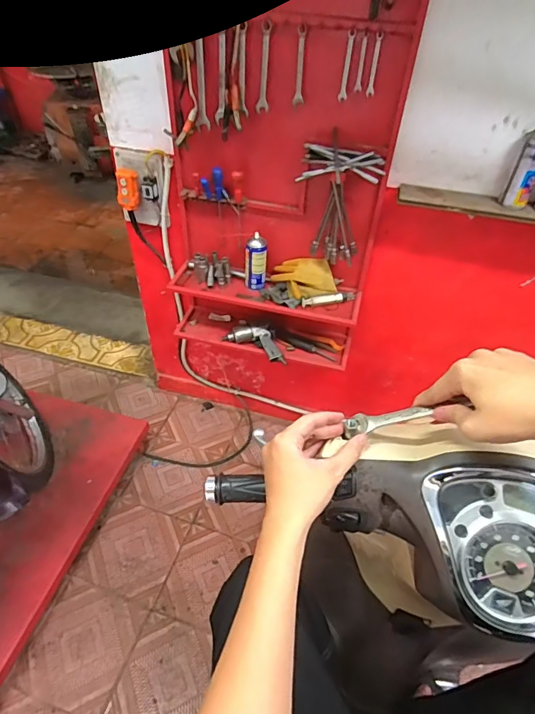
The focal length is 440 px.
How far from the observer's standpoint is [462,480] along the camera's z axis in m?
0.45

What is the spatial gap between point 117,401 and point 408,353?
123.9 cm

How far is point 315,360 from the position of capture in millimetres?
1441

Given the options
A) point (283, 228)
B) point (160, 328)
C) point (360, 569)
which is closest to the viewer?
point (360, 569)

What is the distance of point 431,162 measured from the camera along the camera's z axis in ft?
3.61

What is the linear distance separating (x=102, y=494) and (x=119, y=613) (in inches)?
14.52

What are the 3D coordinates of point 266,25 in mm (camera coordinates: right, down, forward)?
(-3, -725, 968)

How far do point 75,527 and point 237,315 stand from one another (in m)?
0.86

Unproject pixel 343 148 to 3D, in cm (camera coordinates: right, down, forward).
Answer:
(18.7, -51.2, 108.8)

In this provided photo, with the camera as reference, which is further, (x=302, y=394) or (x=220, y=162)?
(x=302, y=394)

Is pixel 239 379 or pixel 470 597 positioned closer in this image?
pixel 470 597

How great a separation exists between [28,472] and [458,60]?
1669 mm

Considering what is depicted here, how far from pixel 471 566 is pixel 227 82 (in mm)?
1096

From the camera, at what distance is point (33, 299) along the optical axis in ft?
7.49

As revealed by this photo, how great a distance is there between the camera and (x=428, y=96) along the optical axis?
3.289 feet

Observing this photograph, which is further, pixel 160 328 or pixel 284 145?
pixel 160 328

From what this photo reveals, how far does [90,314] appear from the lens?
2250 mm

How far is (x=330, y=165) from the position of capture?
107.2cm

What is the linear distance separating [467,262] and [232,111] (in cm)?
78.2

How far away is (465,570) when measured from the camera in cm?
44.7

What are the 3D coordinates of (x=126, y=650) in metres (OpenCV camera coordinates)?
(-0.416, 0.865, 1.306)

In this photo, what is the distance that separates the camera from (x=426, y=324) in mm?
1488

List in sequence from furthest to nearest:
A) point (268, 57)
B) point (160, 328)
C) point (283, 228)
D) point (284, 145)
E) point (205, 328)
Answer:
point (160, 328) → point (205, 328) → point (283, 228) → point (284, 145) → point (268, 57)
